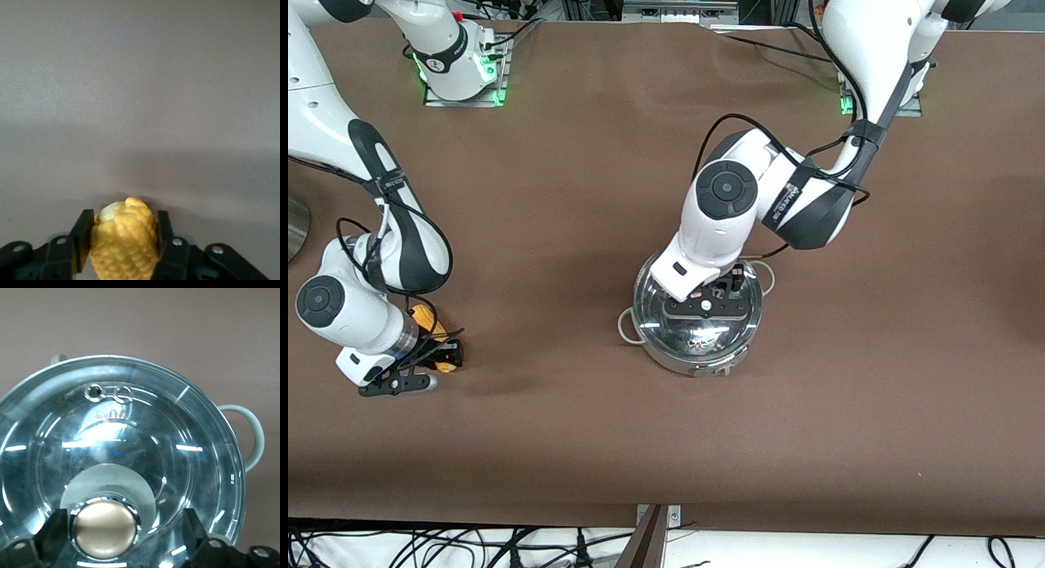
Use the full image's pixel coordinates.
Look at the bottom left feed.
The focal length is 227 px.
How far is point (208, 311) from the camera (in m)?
0.322
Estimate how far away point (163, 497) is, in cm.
22.4
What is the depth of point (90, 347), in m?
0.314
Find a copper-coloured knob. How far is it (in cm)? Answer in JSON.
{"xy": [104, 528], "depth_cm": 14.2}
